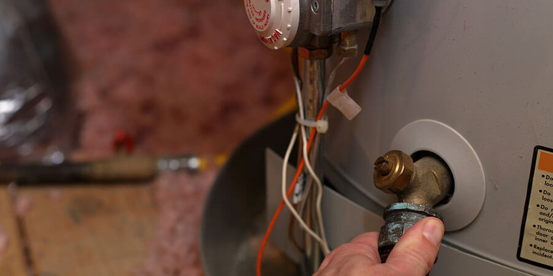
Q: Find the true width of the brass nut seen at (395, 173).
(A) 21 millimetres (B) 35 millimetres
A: A
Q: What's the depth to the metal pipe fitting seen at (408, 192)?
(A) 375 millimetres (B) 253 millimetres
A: A
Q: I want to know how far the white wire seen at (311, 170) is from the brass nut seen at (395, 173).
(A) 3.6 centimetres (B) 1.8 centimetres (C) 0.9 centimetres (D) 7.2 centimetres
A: D
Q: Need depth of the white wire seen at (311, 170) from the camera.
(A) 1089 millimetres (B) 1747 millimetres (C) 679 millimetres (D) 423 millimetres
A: D
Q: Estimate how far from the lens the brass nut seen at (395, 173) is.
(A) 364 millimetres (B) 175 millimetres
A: A
